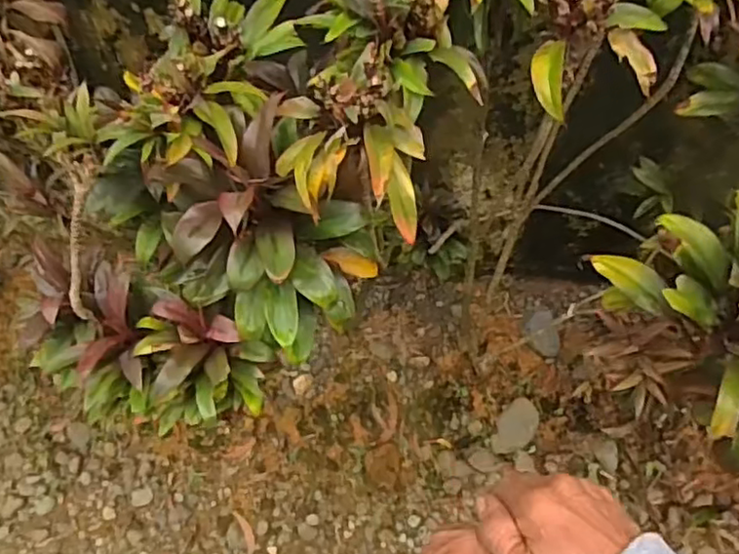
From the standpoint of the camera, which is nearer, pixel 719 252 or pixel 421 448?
pixel 719 252

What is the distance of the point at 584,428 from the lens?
4.419ft

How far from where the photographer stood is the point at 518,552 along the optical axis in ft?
1.321

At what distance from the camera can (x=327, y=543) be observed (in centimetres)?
132.5

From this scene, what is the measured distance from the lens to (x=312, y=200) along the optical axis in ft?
1.553

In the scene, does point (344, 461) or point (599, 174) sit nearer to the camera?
point (599, 174)

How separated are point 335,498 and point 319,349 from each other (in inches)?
13.32

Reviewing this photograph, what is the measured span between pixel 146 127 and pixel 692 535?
49.27 inches

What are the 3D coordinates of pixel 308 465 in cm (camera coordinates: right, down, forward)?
(-12.9, 40.0, 137.1)

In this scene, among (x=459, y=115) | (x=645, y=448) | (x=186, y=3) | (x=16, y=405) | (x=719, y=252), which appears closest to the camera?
(x=719, y=252)

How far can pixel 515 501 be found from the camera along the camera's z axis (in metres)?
0.429

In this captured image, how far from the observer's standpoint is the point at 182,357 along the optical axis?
0.592 metres

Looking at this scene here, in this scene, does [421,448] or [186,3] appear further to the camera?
[421,448]

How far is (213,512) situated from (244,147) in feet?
3.557

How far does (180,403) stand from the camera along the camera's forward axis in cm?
63.7

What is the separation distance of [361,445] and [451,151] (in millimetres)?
640

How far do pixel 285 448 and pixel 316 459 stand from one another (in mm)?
74

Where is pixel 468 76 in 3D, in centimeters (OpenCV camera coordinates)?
(7.6, -15.4, 49.6)

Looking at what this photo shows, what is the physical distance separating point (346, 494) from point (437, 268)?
20.78 inches

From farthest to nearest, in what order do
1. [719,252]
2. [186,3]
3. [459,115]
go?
[459,115], [186,3], [719,252]

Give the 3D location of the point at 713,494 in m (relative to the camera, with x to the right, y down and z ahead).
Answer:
(0.681, 0.430, 1.280)

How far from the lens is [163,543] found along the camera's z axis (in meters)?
1.349

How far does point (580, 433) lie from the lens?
1.345m
